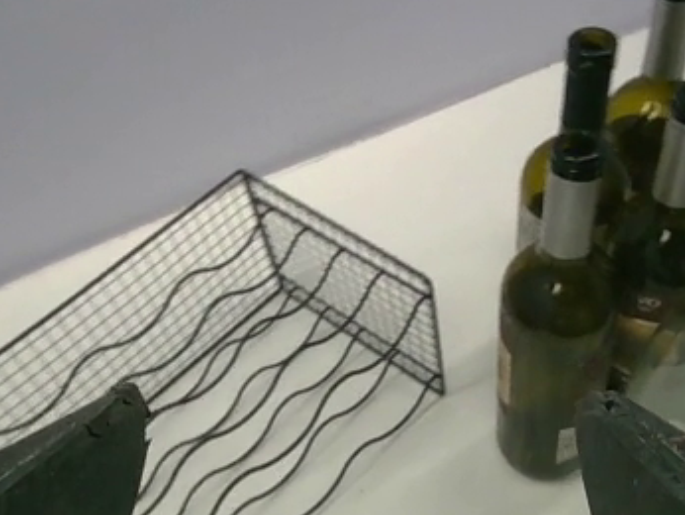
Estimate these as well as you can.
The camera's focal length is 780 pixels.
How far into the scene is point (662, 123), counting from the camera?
52.7cm

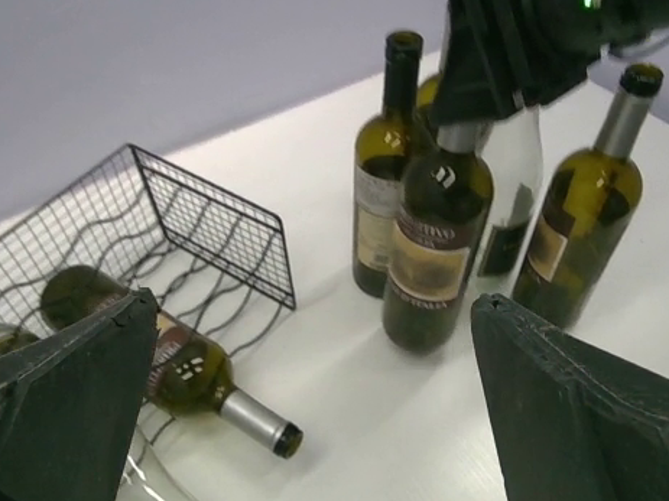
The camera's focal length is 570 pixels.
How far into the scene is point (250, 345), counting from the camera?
59.0cm

